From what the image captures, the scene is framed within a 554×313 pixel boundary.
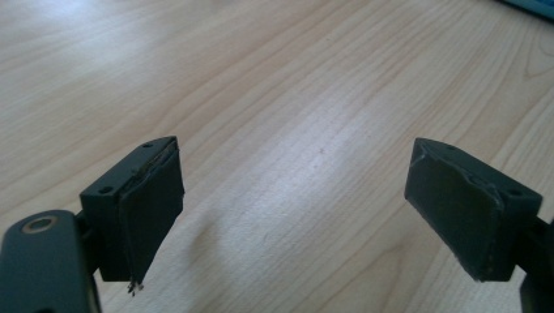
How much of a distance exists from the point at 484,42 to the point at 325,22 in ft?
0.344

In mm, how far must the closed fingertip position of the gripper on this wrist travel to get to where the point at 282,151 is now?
31

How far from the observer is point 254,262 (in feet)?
0.381

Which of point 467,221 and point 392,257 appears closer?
point 467,221

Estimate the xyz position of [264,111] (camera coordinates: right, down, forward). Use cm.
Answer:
(-0.7, -2.5, 15.4)

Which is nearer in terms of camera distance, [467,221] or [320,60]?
[467,221]

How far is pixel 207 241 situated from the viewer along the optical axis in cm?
12.0

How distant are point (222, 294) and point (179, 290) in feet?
0.056

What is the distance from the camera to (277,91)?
0.528ft

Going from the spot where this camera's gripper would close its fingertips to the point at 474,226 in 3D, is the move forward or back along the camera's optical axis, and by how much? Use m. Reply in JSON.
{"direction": "back", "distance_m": 0.039}

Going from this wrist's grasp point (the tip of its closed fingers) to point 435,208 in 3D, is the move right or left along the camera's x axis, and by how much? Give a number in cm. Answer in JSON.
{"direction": "right", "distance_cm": 3.9}

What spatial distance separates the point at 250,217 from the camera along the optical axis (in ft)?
0.412

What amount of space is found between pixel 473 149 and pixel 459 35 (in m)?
0.091

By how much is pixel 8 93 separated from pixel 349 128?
0.617 ft

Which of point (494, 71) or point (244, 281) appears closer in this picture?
point (244, 281)

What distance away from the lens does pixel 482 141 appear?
14.7 cm

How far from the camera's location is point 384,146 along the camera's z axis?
0.145 m

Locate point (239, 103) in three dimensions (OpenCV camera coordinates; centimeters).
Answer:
(-2.1, -2.9, 15.6)

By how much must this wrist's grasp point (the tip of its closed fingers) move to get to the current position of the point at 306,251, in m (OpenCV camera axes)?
(0.002, 0.038, 0.007)

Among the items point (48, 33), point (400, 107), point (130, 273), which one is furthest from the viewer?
point (48, 33)

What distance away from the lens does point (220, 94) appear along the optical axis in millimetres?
159

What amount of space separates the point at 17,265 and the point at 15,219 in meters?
0.094

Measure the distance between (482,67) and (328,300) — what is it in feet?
0.552

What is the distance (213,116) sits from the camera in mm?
151

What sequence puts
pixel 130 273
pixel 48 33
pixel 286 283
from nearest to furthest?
pixel 130 273
pixel 286 283
pixel 48 33

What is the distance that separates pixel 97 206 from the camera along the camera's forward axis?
0.065 metres

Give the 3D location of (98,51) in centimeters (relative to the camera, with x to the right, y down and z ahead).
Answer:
(-11.0, -6.5, 17.3)
